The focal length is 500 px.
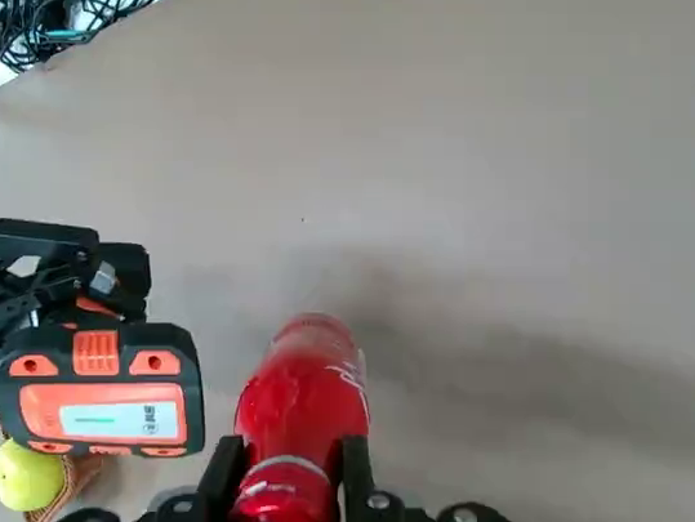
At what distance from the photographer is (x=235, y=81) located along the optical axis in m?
0.549

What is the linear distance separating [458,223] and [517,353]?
10.7cm

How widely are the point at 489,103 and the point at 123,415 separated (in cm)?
32.6

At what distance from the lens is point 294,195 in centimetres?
49.3

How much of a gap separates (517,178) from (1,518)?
1.105m

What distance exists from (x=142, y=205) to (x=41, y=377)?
0.449 metres

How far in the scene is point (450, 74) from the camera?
1.322ft

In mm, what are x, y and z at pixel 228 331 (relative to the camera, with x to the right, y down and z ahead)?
(-131, 78, 542)

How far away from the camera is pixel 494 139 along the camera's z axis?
0.380 m

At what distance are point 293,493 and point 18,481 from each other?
723 millimetres

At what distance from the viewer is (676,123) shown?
31.6cm

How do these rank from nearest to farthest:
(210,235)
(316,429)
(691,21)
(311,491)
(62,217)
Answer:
(311,491) < (316,429) < (691,21) < (210,235) < (62,217)

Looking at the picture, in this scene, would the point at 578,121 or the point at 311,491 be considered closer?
the point at 311,491

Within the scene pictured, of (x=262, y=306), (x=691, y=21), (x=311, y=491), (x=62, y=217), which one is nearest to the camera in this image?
(x=311, y=491)

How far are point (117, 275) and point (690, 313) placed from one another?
0.352m

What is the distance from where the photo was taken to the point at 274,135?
51.2cm

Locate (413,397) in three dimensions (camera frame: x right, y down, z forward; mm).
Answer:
(54, 113, 410)

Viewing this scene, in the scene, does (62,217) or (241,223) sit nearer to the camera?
(241,223)

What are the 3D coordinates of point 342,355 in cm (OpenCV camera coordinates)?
(-0.2, 3.8, 19.8)

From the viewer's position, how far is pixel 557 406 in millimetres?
346

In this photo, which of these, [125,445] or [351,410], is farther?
[125,445]

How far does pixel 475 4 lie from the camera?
0.393m

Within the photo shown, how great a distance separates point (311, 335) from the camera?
0.683ft
